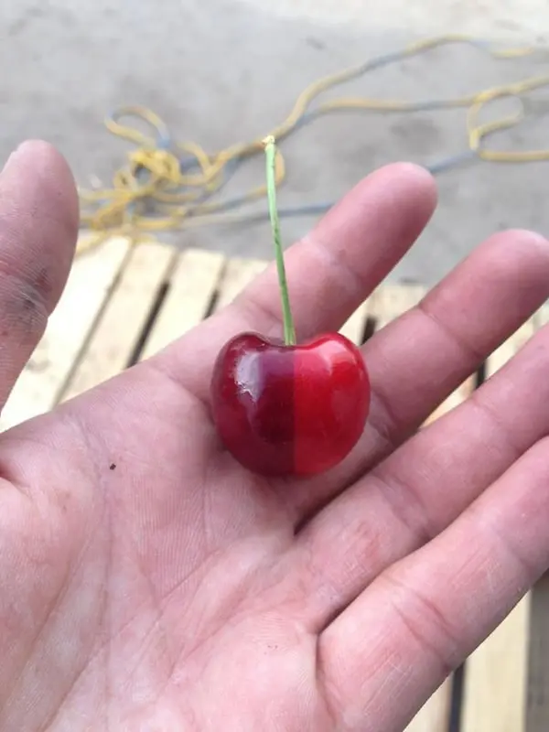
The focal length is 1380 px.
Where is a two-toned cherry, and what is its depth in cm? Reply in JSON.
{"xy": [288, 391], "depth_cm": 24.4}
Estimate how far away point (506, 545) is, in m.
0.24
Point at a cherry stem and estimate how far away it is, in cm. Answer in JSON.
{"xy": [277, 239], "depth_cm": 24.8}
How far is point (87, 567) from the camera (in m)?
0.23
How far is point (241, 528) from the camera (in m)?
0.25
